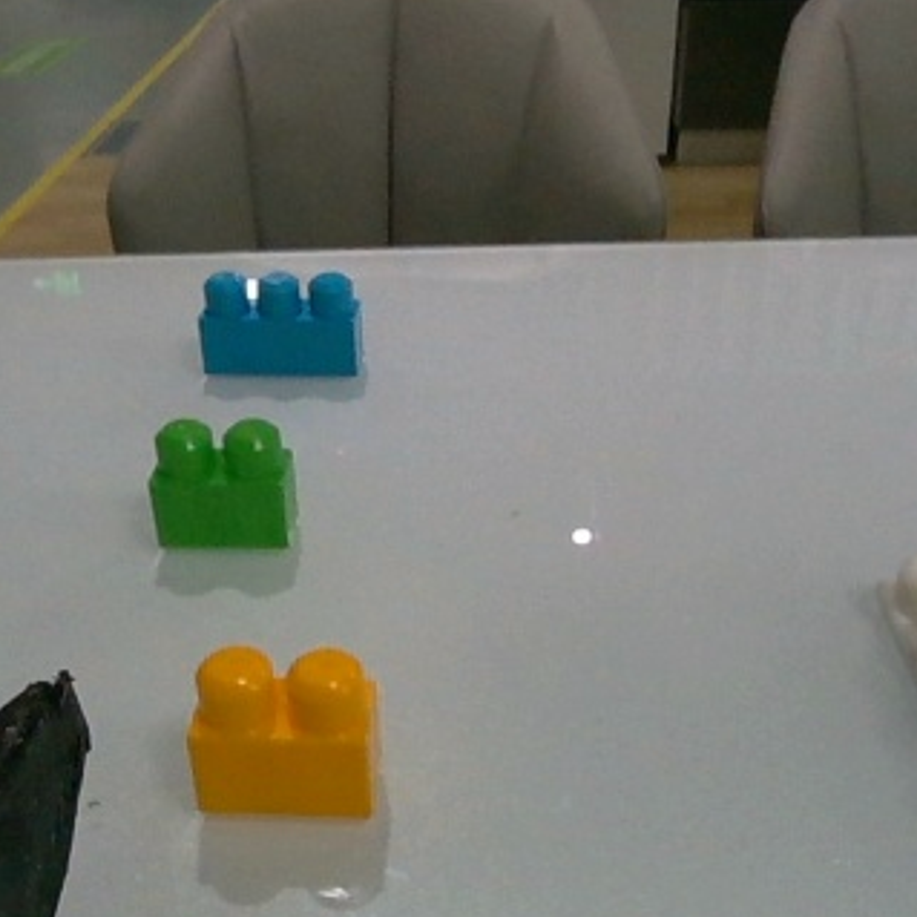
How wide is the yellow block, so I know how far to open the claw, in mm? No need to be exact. about 65 millimetres
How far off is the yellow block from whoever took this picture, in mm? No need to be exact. about 393 millimetres
